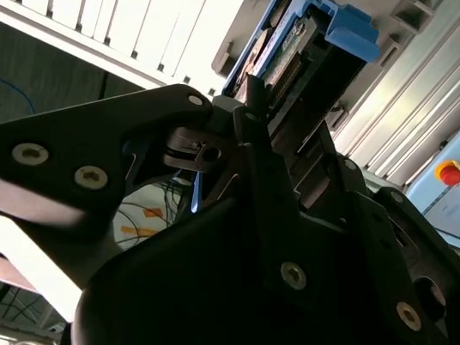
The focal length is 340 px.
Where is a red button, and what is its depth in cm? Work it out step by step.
Pixel: (450, 175)
Edge pixels: (443, 168), (459, 183)
Apparent span = √((459 − 443)² + (183 − 168)²) = 22 px
True span ≈ 3.0 cm
Distance = focal length × true span ÷ apparent span = 340 × 3.0 ÷ 22 = 46.4 cm
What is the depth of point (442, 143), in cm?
50.3
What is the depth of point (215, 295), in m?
0.063
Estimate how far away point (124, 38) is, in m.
0.462
